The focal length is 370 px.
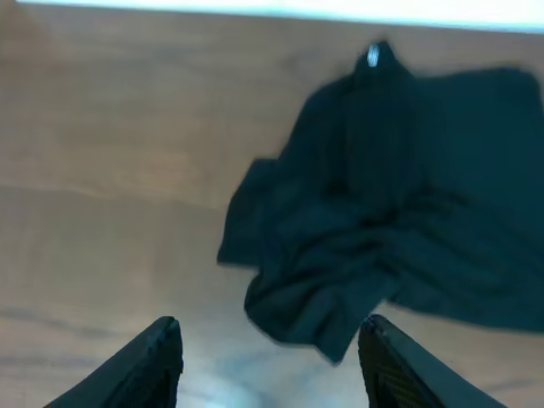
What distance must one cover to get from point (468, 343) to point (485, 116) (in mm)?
327

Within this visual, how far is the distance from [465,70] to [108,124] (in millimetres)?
578

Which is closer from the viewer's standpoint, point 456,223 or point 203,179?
point 456,223

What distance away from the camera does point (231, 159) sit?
1.852ft

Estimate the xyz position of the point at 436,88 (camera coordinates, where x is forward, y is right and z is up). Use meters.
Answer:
(0.558, 0.251, 0.175)

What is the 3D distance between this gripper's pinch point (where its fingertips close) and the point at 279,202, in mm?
418

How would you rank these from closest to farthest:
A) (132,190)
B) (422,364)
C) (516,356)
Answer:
(422,364) → (516,356) → (132,190)

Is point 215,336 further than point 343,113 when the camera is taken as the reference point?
No

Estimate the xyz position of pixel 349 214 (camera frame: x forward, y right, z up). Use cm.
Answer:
(50.4, 10.6, -1.5)

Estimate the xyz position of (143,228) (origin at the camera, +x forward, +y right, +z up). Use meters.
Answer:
(0.543, -0.190, -0.036)

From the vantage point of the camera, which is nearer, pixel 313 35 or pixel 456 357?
pixel 456 357

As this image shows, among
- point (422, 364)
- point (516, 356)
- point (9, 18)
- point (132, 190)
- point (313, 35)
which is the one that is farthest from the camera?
point (9, 18)

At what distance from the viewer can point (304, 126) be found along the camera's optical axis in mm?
554

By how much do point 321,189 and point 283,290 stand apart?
0.482ft

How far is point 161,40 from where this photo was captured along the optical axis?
0.633 metres

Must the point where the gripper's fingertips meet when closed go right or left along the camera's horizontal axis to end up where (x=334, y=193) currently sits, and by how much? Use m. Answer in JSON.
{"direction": "right", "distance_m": 0.088}

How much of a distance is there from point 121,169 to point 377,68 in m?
0.425

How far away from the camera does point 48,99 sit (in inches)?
24.21

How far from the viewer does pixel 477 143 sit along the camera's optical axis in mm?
534

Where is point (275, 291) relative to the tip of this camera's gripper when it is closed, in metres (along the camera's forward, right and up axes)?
(0.401, 0.006, -0.084)

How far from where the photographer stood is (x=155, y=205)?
55.2 cm

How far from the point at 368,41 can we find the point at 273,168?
0.905ft

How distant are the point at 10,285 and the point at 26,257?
4.3 centimetres

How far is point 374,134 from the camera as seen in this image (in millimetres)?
531

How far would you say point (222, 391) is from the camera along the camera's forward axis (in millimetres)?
478

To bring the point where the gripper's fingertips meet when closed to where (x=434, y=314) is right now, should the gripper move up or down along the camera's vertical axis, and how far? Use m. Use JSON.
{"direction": "down", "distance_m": 0.113}

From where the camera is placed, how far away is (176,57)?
622 mm
